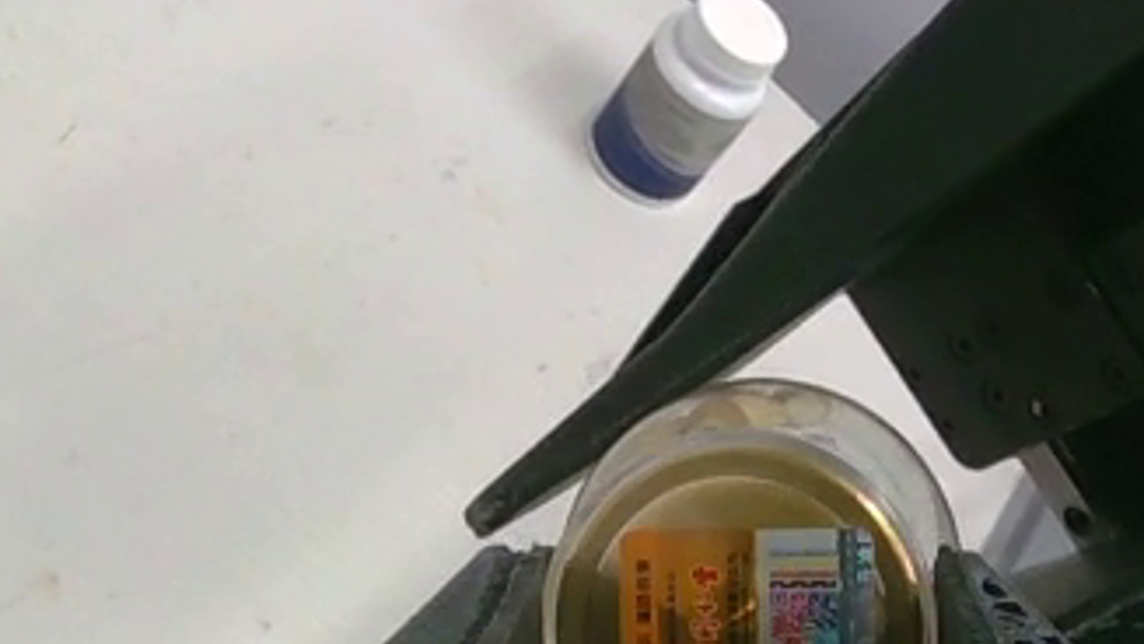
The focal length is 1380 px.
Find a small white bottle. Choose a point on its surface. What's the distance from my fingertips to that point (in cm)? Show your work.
Where the fingertips would meet: at (747, 579), depth ≈ 14.9 cm
Small white bottle: at (694, 85), depth ≈ 51.8 cm
Ahead = object depth − fingertip depth = 51.8 − 14.9 = 36.9 cm
Right of the fingertips ≈ -2.0 cm
Down from the fingertips ≈ -14.1 cm
Straight-line distance = √(ahead² + right² + down²) = √(36.9² + (-2.0)² + (-14.1)²) = 39.6 cm
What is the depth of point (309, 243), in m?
0.476
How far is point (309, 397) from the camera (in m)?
0.449
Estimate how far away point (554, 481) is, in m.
0.191
